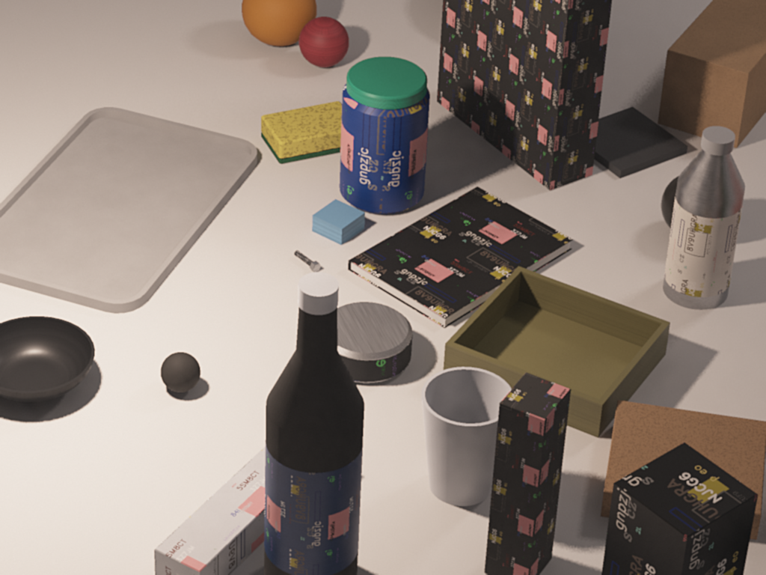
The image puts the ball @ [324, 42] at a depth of 2.4 metres.
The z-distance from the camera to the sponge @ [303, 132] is 2.3 metres.
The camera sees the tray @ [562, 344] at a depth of 2.1 metres.
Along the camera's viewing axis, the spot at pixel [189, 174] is 2.3 metres out.
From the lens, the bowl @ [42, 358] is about 2.0 metres away.
